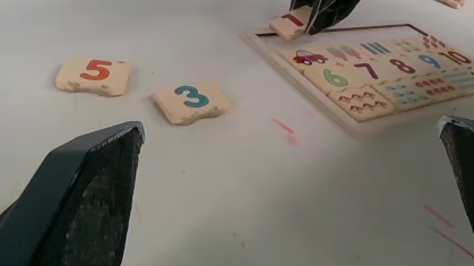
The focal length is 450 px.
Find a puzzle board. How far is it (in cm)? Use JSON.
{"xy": [372, 76], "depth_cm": 30.9}
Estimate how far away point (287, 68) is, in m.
0.295
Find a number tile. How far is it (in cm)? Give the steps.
Pixel: (104, 77)
Endpoints: (59, 72), (127, 80)
Span in the image = sqrt((127 - 59)^2 + (80 - 72)^2) = 68 px
True span: about 3.5 cm
Distance from the camera = focal length * true span / span in the image = 450 * 3.5 / 68 = 23.2 cm
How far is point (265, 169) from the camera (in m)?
0.209
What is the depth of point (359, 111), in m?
0.267
